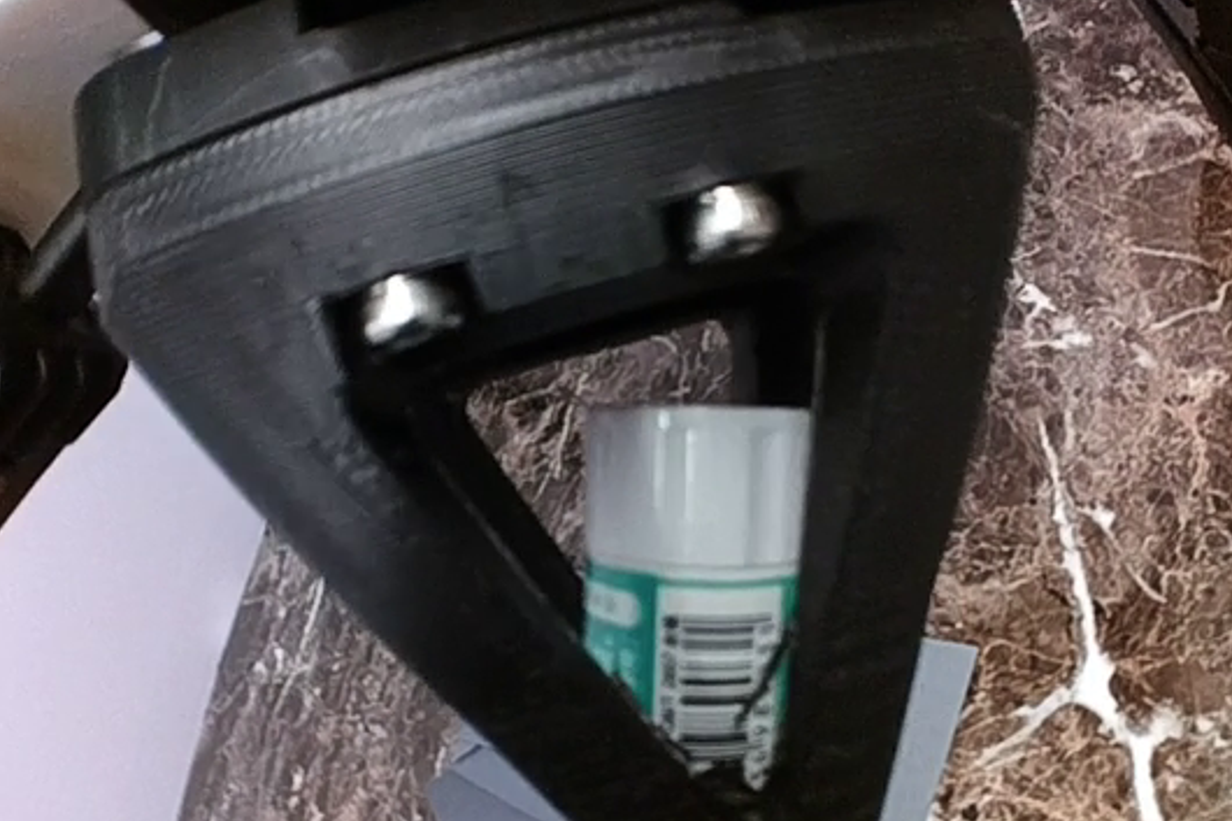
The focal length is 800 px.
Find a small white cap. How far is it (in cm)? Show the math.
Pixel: (691, 484)
Opposite edges: (696, 569), (698, 409)
Size in the image = sqrt((698 - 696)**2 + (569 - 409)**2) = 160 px
Physical size ~ 1.3 cm
Depth = focal length * physical size / size in the image = 800 * 1.3 / 160 = 6.5 cm
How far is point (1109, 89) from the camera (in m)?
0.332
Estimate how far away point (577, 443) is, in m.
0.423
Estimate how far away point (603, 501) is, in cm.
6.5
